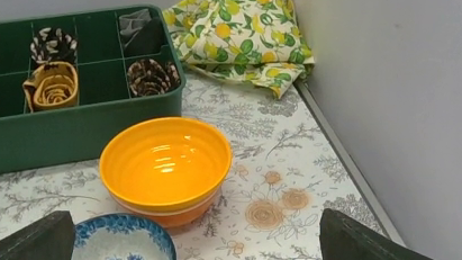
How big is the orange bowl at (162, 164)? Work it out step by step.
True span ≈ 12.4 cm
Edge pixels: (99, 165), (229, 165)
Apparent span = 229 − 99 = 130 px
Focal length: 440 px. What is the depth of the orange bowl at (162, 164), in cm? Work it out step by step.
Distance = focal length × true span ÷ apparent span = 440 × 12.4 ÷ 130 = 42.0 cm
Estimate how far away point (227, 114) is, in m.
0.588
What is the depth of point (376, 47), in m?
0.483
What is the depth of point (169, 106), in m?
0.492
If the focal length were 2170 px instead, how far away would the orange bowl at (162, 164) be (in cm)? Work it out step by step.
Distance = focal length × true span ÷ apparent span = 2170 × 12.4 ÷ 130 = 207.0 cm
